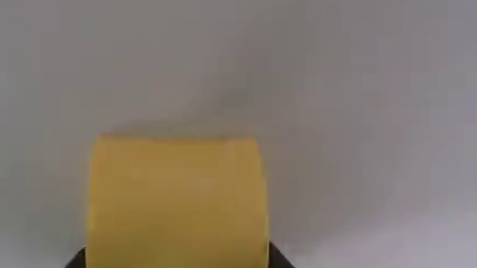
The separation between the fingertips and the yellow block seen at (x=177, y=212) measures 2.8 cm.
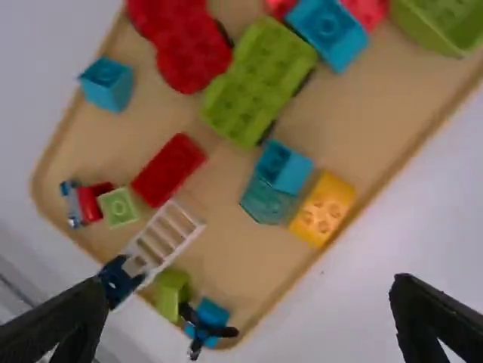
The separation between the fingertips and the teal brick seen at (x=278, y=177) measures 14.3 cm.
